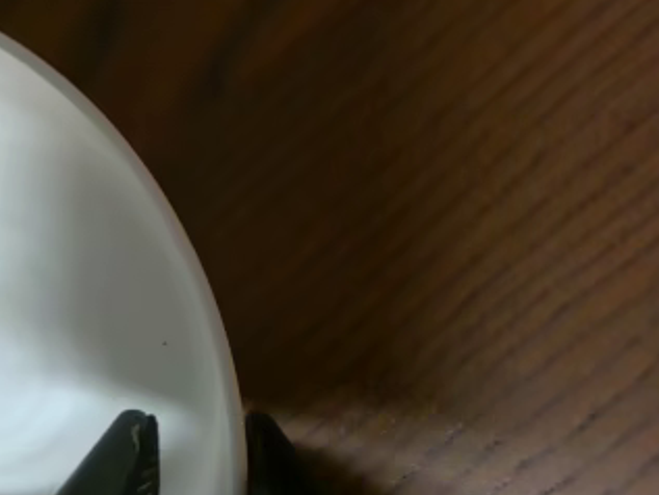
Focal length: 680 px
Tell me the distance from the viewpoint to the spot at [250, 77]. Report lengths in mm. Roughly is fine. Digits only. 118
Distance from the spot at [487, 186] to the spot at [404, 458] (mm)? Roughly is fine. Digits only. 48
What's the z-distance of the spot at [404, 458] from the camera (mm)? Roughly is fine. Digits only. 122
Straight-line distance, the spot at [250, 77] to the spot at [179, 48] (mm)? Roughly is fine. Digits only. 14
Would the spot at [179, 48] be more than 80 mm from the camera in this shot? (Y/N) Y
What depth does the camera see the spot at [192, 67] at (mm)? Roughly is fine. Digits only. 118
